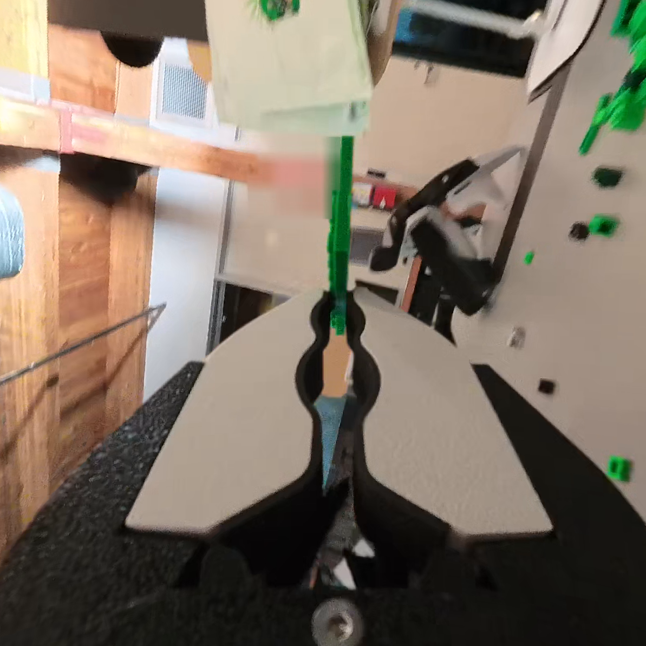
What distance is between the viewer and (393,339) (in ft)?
0.338

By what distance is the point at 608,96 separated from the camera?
24.8cm

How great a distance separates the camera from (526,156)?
1.331ft

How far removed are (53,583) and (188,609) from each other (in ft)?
0.067

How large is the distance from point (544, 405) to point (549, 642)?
0.691 ft

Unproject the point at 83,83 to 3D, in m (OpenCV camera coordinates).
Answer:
(-1.845, -1.850, 3.430)

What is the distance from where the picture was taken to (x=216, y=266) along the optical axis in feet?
13.534

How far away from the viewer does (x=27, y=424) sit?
342.3 centimetres

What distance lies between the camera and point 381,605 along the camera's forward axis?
2.01 inches

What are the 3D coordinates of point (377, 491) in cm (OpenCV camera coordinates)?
(0.9, 2.7, 6.9)

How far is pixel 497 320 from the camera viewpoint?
0.371 m

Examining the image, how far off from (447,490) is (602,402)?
5.90 inches

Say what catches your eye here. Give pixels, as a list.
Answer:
- green plate (339,231)

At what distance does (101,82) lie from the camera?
362.7cm
